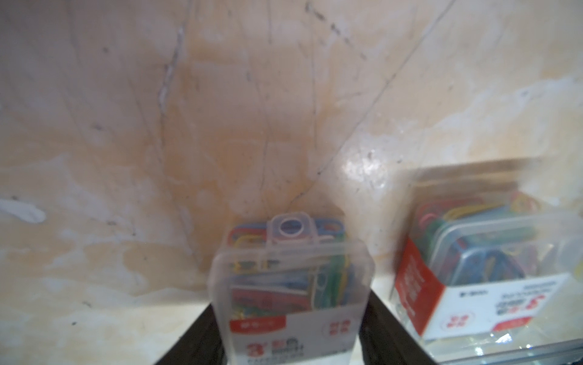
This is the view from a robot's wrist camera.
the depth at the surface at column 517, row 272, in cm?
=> 7.3 cm
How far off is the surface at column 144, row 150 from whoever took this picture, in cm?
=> 6.2 cm
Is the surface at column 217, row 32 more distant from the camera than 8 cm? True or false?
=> false
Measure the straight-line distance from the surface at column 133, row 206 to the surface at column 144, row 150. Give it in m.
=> 0.021 m
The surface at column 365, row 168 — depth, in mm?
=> 74 mm
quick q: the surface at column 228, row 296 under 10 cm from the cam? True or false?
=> true
